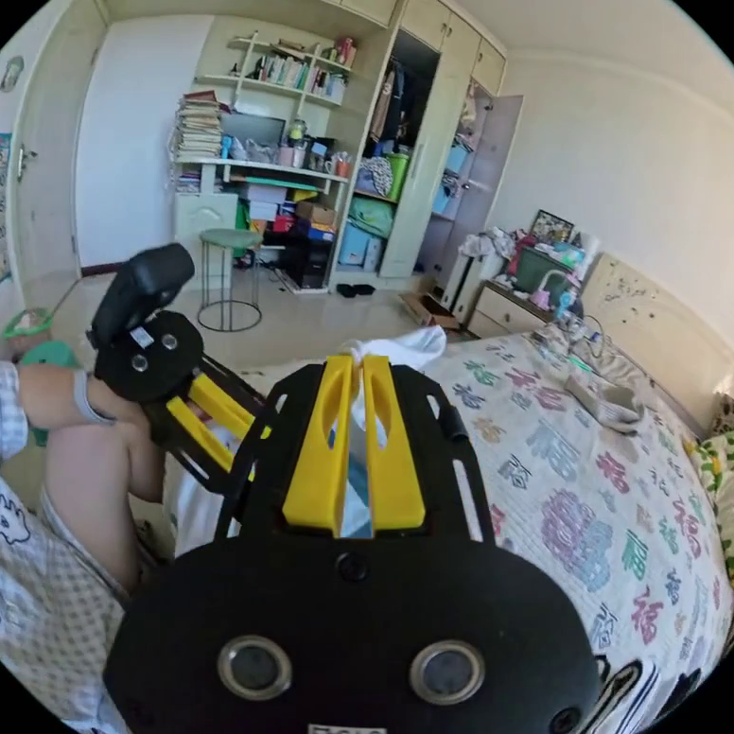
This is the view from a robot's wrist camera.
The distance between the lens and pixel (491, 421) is 56 centimetres.
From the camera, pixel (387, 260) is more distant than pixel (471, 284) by 44 centimetres.
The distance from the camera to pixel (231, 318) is 160 centimetres.
